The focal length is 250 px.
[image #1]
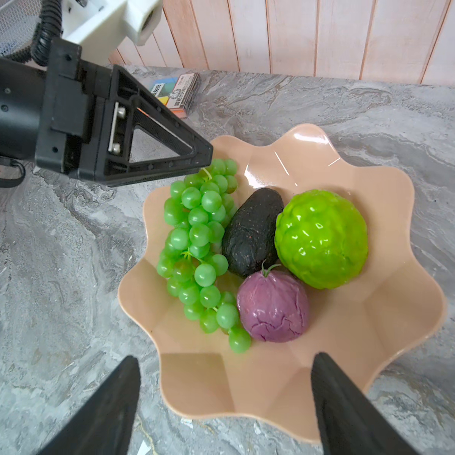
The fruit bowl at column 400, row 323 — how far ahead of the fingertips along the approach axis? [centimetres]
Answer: 6.2 cm
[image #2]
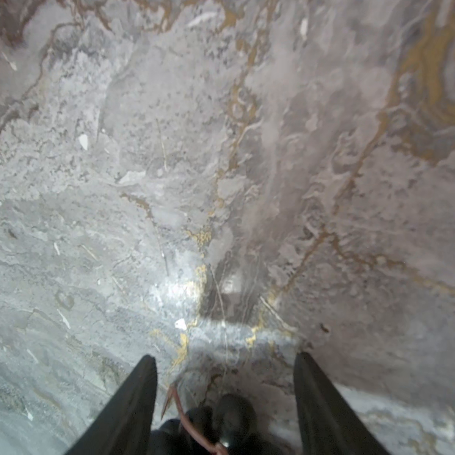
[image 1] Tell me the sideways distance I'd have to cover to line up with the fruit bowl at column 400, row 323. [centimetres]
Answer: right 11.6 cm
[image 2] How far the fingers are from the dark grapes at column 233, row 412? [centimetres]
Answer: 1.7 cm
